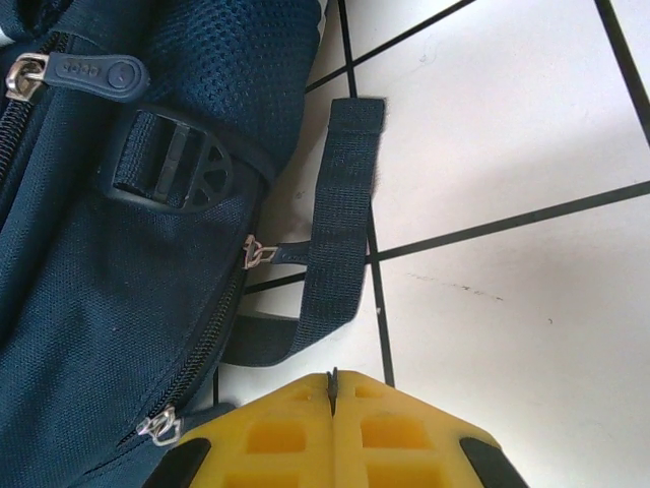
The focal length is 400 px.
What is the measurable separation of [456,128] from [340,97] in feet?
0.215

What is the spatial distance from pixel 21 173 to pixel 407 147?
13.9 centimetres

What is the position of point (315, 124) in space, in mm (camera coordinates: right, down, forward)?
(-5, -63, 206)

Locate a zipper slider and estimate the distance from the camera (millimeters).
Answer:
(157, 428), 156 millimeters

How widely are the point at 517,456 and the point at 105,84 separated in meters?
0.170

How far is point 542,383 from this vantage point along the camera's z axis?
12.6 centimetres

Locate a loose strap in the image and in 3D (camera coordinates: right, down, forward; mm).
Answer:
(345, 225), at (9, -10, 172)

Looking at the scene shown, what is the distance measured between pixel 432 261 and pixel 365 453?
106mm

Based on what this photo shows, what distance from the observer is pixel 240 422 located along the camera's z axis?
6.9 cm

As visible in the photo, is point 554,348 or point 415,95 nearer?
point 554,348

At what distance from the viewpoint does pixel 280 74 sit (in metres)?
0.161

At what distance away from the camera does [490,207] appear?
14.6cm

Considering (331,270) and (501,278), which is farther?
(331,270)

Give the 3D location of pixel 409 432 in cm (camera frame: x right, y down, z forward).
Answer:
(1.5, 3.2, 7.0)

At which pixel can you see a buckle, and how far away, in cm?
[174,164], 13.3 cm

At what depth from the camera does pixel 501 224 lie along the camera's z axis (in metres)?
0.143

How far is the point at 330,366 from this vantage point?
17.1 centimetres

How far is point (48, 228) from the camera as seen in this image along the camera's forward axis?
12.8 centimetres

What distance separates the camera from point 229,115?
147 millimetres

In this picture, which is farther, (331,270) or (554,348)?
(331,270)
